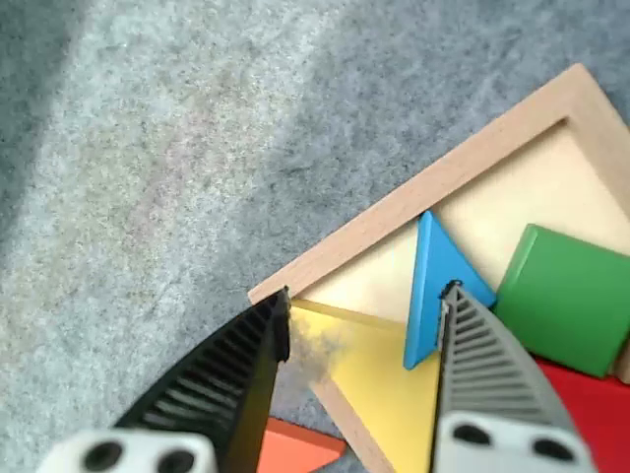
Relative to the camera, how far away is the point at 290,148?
148mm

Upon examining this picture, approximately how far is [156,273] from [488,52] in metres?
0.136

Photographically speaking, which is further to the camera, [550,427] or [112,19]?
[112,19]

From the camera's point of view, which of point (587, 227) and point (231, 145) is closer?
point (587, 227)

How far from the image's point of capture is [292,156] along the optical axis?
14.8 cm

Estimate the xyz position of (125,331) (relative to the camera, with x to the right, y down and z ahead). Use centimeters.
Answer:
(-7.5, 3.8, 17.8)

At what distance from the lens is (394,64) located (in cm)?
13.5

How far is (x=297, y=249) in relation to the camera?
6.06 inches

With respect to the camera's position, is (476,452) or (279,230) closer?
(476,452)

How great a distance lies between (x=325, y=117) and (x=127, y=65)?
0.244ft

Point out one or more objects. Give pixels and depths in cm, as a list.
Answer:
- tray (394,202): 13.5 cm
- light-blue triangle (431,276): 13.3 cm

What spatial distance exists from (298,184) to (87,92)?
87mm

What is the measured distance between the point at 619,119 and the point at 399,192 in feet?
0.196

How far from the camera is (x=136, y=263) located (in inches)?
6.76

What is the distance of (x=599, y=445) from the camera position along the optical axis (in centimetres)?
12.9

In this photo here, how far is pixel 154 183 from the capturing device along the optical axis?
164mm

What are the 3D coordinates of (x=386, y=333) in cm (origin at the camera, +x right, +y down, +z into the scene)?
(2.3, 3.1, 14.1)

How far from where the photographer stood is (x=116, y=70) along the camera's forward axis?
159 mm
